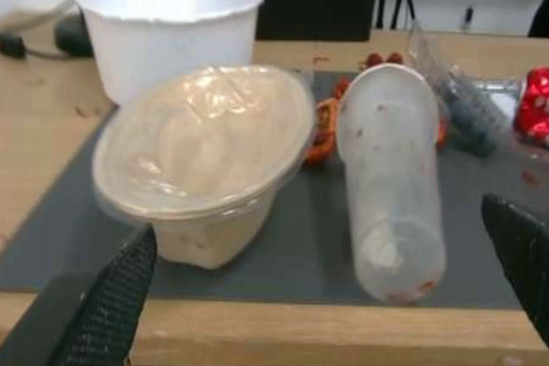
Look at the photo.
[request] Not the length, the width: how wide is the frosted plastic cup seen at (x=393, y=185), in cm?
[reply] 6.3
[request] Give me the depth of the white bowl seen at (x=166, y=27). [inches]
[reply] 15.6
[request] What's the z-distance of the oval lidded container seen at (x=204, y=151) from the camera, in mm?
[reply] 323
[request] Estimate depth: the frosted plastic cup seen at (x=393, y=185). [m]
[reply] 0.252
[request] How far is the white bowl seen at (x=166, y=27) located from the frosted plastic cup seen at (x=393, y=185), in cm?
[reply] 26.6
